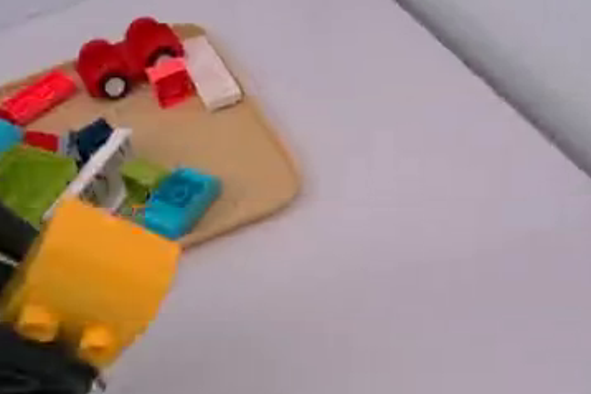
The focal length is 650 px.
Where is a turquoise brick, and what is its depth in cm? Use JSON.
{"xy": [182, 200], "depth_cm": 46.9}
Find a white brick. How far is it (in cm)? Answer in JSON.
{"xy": [210, 73], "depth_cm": 56.5}
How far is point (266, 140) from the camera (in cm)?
52.0
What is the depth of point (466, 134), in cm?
49.5
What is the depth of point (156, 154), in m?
0.531
